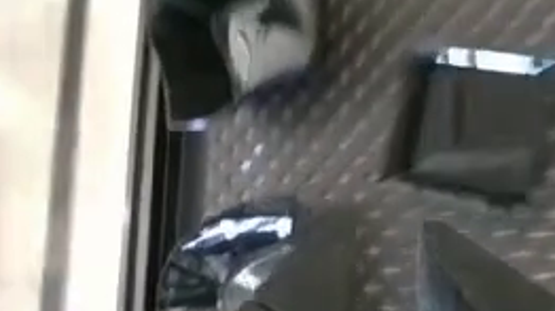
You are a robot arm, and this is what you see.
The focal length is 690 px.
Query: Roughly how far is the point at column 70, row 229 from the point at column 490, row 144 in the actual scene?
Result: Estimated: 1.51 m.
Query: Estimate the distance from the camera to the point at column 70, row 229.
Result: The point at column 70, row 229 sits about 1.67 m away.
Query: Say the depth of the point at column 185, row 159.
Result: The point at column 185, row 159 sits about 0.37 m away.
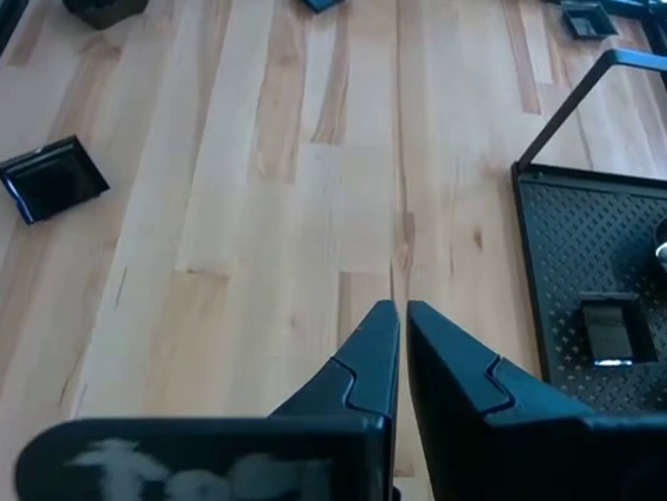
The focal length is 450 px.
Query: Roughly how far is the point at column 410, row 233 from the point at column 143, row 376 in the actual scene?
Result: Estimated: 0.24 m.
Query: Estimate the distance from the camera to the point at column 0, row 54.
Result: The point at column 0, row 54 sits about 0.43 m away.
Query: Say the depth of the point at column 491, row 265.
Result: The point at column 491, row 265 sits about 0.40 m away.
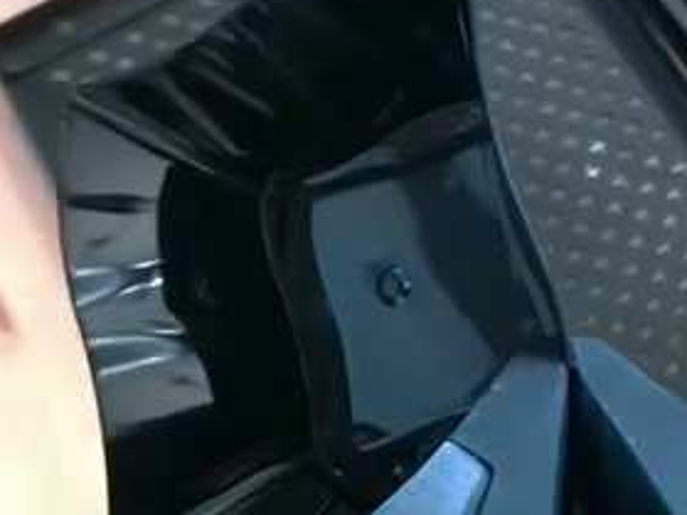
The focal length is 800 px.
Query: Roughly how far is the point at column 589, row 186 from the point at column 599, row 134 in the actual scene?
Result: Estimated: 0.02 m.
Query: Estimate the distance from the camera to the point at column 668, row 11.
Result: The point at column 668, row 11 sits about 0.30 m away.
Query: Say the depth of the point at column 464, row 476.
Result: The point at column 464, row 476 sits about 0.07 m away.
